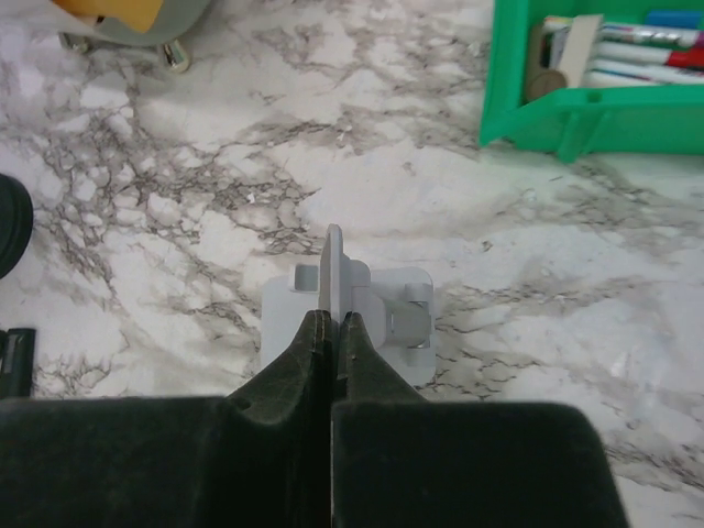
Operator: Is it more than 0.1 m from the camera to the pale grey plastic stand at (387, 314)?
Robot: yes
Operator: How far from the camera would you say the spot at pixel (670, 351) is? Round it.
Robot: approx. 0.25 m
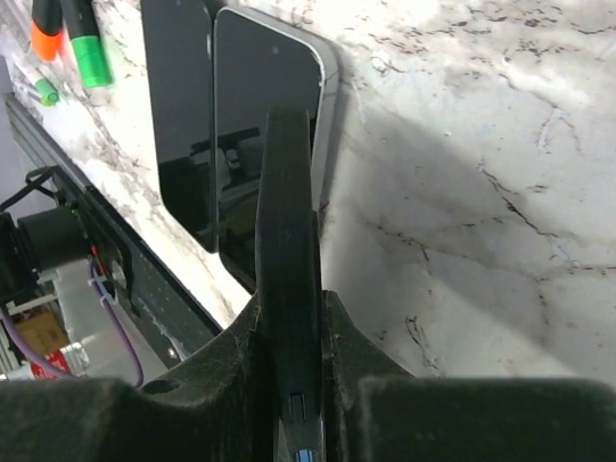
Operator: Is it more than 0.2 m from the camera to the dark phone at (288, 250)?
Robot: no
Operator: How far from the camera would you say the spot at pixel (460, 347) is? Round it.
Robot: approx. 0.16 m
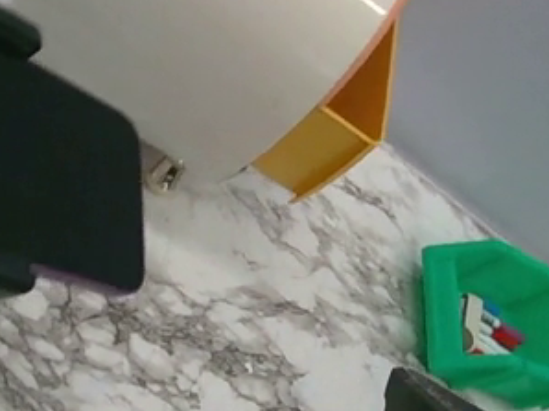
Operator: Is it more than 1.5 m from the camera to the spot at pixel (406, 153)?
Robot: no
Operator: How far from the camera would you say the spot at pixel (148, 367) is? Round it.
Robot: approx. 0.48 m
